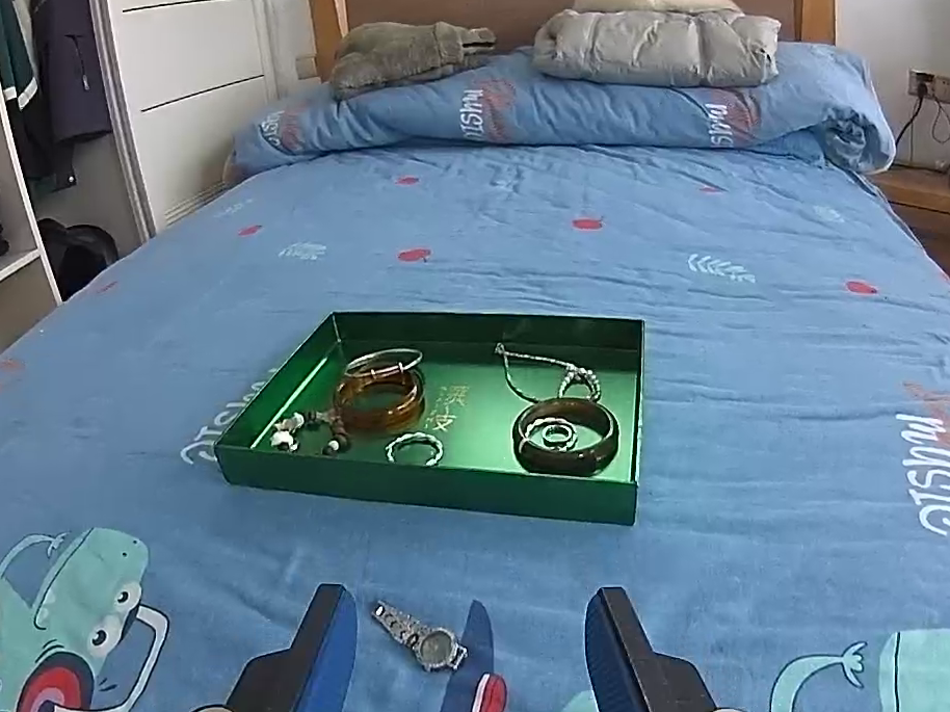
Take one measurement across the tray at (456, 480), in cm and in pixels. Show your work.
True size ~ 31.4 cm
Edges: (249, 393), (644, 423)
Size in pixels = sqrt((644 - 249)**2 + (423 - 393)**2) = 396 px
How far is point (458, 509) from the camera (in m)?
0.42
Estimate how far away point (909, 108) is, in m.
1.38
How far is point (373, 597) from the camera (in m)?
0.37
